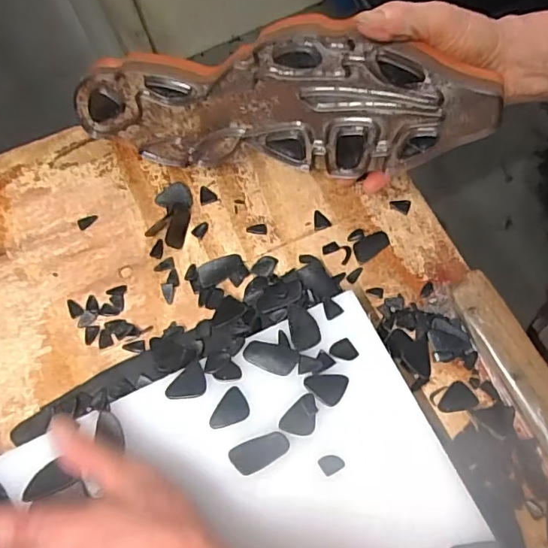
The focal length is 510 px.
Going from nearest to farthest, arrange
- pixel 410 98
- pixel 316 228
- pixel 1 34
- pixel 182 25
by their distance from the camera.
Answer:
1. pixel 410 98
2. pixel 316 228
3. pixel 1 34
4. pixel 182 25

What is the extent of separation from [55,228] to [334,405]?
0.281 meters

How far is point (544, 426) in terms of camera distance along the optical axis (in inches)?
13.40

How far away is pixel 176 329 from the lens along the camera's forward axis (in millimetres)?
407

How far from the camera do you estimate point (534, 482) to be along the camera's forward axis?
0.348 metres

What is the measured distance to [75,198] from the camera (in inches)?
18.15

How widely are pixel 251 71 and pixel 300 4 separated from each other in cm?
151.3

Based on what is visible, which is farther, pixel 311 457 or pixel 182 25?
pixel 182 25

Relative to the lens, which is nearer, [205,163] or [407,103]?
[407,103]

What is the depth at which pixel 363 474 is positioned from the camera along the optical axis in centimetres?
33.0

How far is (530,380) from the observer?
0.355 m

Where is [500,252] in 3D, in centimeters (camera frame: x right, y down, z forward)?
(63.5, -5.9, 138.8)

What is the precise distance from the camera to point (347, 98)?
14.28 inches

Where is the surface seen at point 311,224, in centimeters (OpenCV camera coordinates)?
(3.3, -4.3, 44.0)

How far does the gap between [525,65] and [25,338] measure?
427 mm

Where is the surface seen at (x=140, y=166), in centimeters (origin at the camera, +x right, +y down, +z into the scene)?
(-11.8, -9.5, 47.0)

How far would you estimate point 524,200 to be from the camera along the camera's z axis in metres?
1.378

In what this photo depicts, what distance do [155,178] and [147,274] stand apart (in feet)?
0.301

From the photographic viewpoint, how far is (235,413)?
352 millimetres

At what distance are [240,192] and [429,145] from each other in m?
0.168

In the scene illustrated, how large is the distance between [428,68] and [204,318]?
0.801ft

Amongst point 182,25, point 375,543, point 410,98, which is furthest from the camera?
point 182,25
